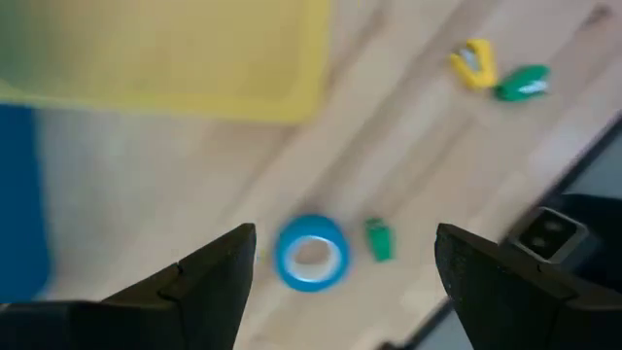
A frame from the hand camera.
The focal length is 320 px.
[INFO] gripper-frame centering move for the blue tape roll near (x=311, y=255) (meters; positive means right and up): -0.012, -0.096
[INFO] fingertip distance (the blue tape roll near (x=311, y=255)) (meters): 0.162
